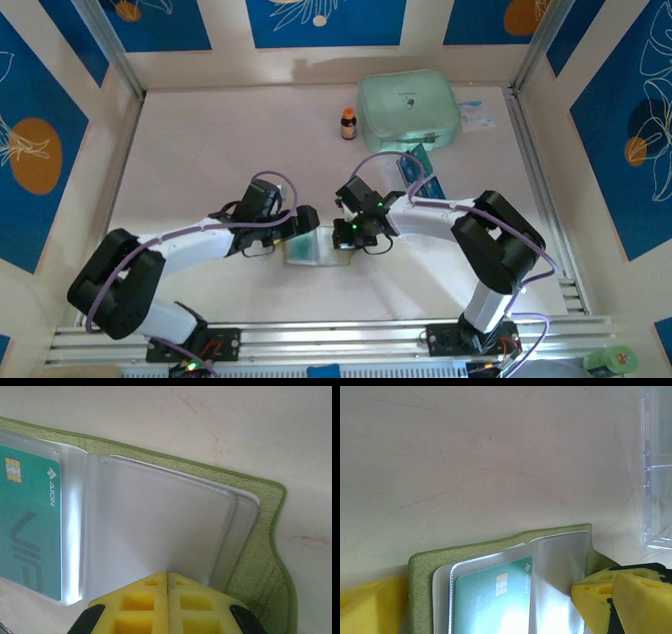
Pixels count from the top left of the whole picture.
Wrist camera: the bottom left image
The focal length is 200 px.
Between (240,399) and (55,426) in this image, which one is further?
(55,426)

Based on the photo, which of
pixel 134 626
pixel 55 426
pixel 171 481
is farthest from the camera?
pixel 55 426

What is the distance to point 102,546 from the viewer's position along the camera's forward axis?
0.341 feet

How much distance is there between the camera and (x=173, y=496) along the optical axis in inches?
3.26

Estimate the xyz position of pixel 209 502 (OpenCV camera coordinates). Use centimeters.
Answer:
(1.7, -0.3, 7.7)

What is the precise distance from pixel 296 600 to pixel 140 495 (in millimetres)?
73

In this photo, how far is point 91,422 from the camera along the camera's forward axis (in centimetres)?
9.5

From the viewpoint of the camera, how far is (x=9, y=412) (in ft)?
0.39

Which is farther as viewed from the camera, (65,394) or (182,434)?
(65,394)

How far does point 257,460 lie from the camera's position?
68mm

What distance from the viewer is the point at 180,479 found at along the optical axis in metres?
0.08

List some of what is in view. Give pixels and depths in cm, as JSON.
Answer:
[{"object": "card holder", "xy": [249, 541], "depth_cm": 7.5}]

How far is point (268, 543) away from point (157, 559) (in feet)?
0.15

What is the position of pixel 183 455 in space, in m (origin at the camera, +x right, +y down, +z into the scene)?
(0.007, -0.021, 0.079)

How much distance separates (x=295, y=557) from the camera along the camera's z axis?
0.07 metres

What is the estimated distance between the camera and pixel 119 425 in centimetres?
8.9

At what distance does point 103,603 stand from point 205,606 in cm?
3.5

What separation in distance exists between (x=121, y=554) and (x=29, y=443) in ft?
0.24
